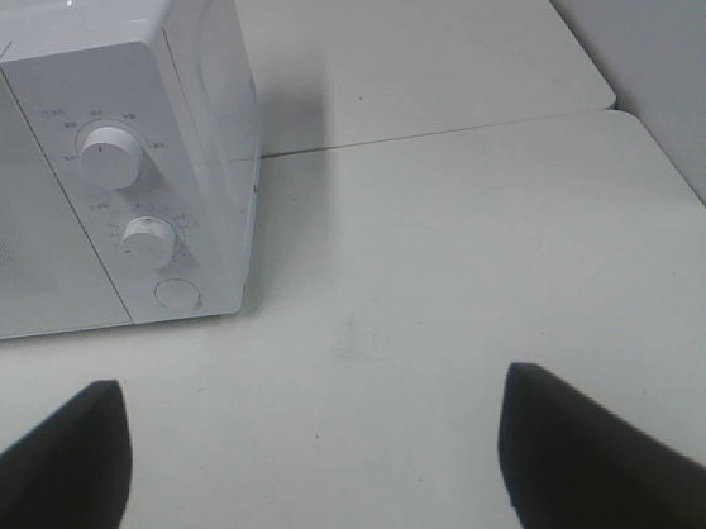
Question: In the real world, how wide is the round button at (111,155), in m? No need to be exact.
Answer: roughly 0.04 metres

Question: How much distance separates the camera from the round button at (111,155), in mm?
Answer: Its depth is about 391 millimetres.

